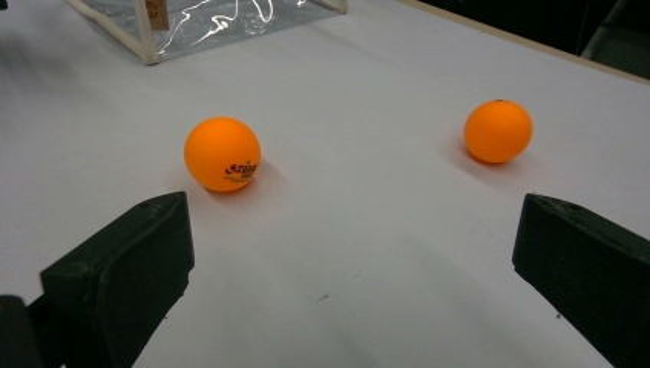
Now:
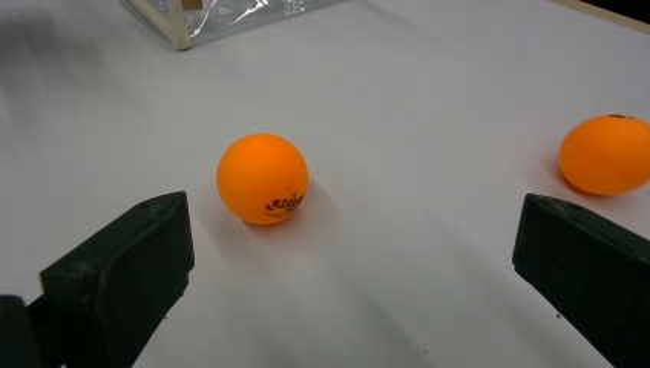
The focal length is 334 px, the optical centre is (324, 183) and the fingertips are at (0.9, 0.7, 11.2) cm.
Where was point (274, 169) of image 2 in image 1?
[231, 142]
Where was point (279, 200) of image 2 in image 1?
[236, 165]
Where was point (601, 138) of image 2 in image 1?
[491, 119]
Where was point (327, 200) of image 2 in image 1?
[278, 174]
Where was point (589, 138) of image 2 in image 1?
[483, 120]
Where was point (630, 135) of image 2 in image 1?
[509, 115]
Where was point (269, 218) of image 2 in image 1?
[227, 184]
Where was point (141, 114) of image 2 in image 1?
[114, 115]
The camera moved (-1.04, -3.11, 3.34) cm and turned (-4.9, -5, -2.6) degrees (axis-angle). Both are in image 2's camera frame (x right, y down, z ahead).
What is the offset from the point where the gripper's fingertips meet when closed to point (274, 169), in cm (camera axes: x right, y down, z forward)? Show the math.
In image 1: (231, 142)
Lens distortion: small
Corrected for the turn = (231, 142) rotated by (4.9, 5, 2.6) degrees = (263, 110)
Shift in y = 110 - 169 = -59 px
Pixels from centre = 110 - 183 = -73 px
Depth = (focal length · move down - pixels from centre · move ahead) / shift = (334 · (-3.11) - (-73) · 3.34) / (-59) = (-1038.74 - (-243.82)) / (-59) = -794.92 / (-59) = 13.5 cm
Right of the camera = (x - centre x) · depth / focal length = (274 - 324) · 13.5 / 334 = -2.0 cm
Down from the camera = (y - centre y) · depth / focal length = (169 - 183) · 13.5 / 334 = -0.6 cm
From the fingertips = (right, down, depth) - fingertips = (-2.0, -0.6, 13.5) - (0.9, 0.7, 11.2) = (-2.9, -1.3, 2.3) cm
Would the fingertips close on that exact spot? no
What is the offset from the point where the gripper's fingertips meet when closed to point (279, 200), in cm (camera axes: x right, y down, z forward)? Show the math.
In image 1: (236, 165)
Lens distortion: small
Corrected for the turn = (236, 165) rotated by (4.9, 5, 2.6) degrees = (267, 133)
Shift in y = 133 - 200 = -67 px
Pixels from centre = 133 - 183 = -50 px
Depth = (focal length · move down - pixels from centre · move ahead) / shift = (334 · (-3.11) - (-50) · 3.34) / (-67) = (-1038.74 - (-167)) / (-67) = -871.74 / (-67) = 13.0 cm
Right of the camera = (x - centre x) · depth / focal length = (279 - 324) · 13.0 / 334 = -1.8 cm
Down from the camera = (y - centre y) · depth / focal length = (200 - 183) · 13.0 / 334 = 0.7 cm
From the fingertips = (right, down, depth) - fingertips = (-1.8, 0.7, 13.0) - (0.9, 0.7, 11.2) = (-2.7, 0.0, 1.8) cm
Would the fingertips close on that exact spot? no
